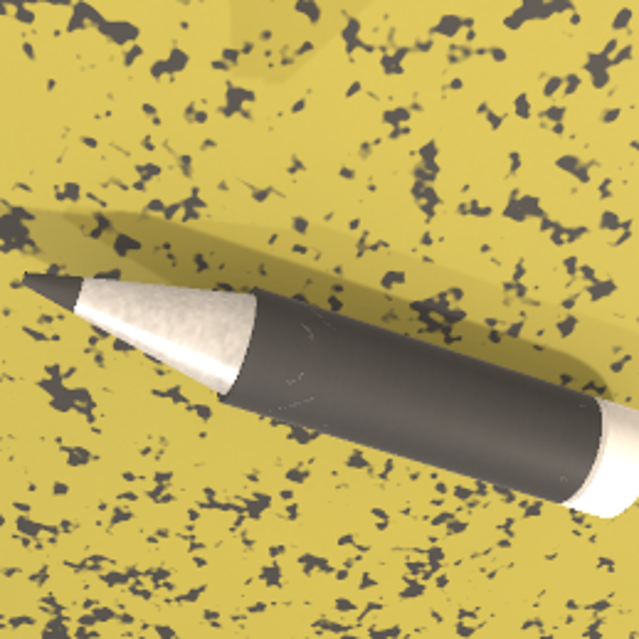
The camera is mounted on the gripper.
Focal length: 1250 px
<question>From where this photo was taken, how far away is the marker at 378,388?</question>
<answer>That's 17.1 cm.</answer>
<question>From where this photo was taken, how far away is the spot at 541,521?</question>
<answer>That's 20.9 cm.</answer>
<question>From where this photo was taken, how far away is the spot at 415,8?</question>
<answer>That's 15.6 cm.</answer>
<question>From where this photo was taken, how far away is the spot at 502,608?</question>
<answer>That's 22.2 cm.</answer>
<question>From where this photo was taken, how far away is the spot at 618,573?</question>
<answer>That's 21.7 cm.</answer>
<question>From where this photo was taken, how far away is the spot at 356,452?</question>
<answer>That's 19.9 cm.</answer>
